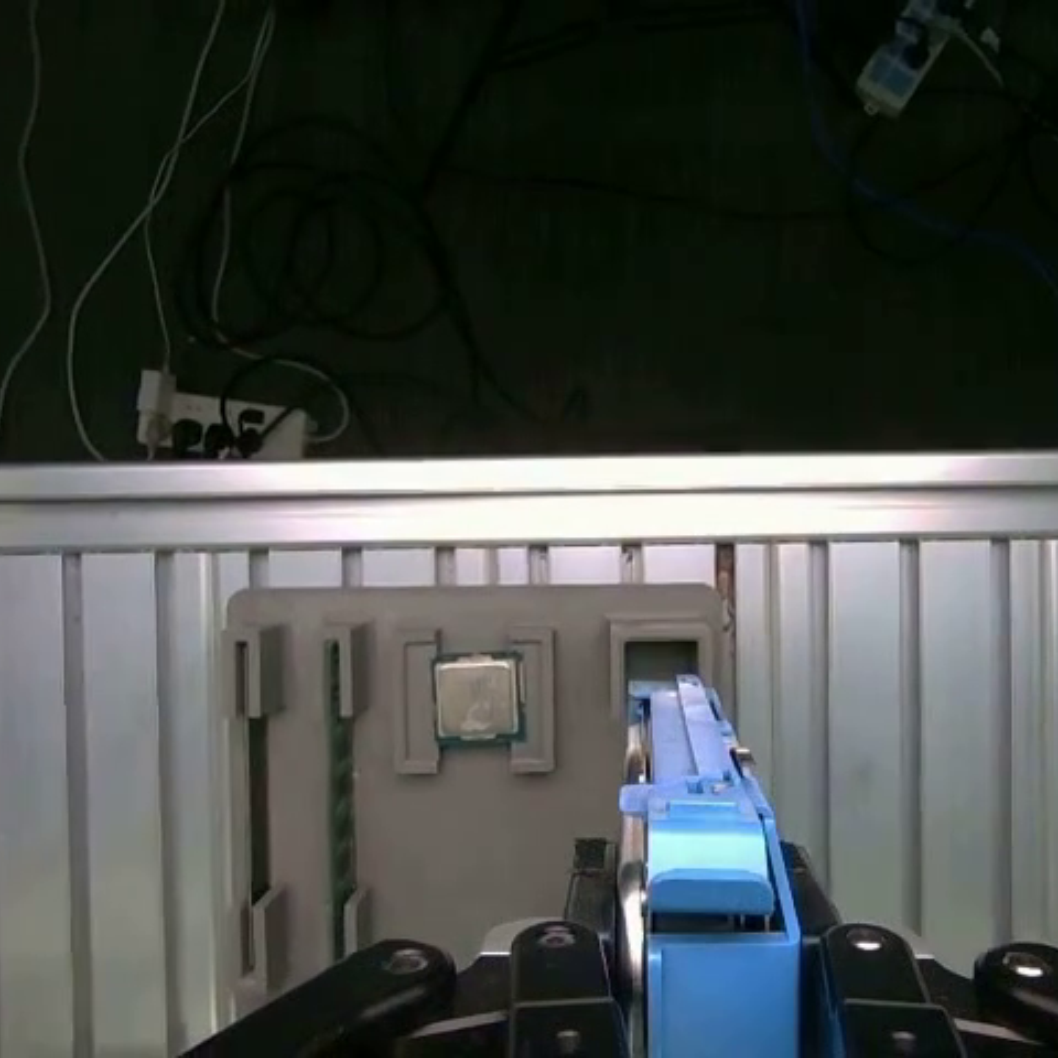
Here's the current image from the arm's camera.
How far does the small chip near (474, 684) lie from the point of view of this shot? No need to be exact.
Its depth is about 0.36 meters.
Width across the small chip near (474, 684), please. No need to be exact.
Around 0.03 meters, I'd say.
